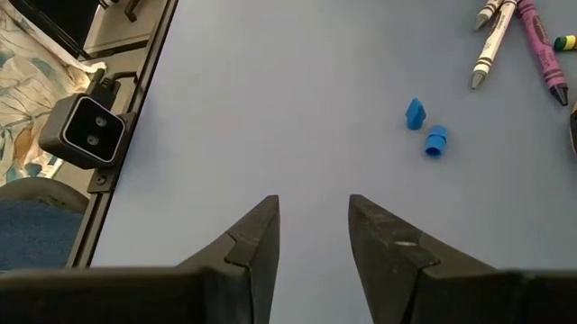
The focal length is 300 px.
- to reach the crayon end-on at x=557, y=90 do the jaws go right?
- yes
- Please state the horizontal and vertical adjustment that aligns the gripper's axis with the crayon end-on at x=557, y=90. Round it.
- Shift 15 centimetres to the right and 3 centimetres up.
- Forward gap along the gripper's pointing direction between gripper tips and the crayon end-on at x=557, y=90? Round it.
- 8 centimetres ahead.
